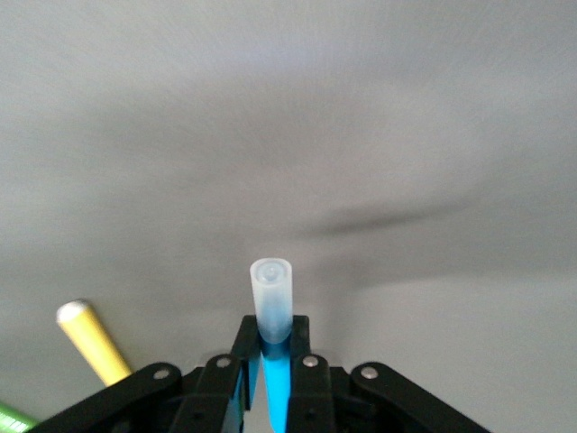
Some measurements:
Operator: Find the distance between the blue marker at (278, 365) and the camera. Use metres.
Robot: About 0.152 m.
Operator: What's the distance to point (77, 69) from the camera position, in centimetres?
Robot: About 14.9 cm.
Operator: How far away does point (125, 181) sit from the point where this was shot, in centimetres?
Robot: About 17.7 cm.
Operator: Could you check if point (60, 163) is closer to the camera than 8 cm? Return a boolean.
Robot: False
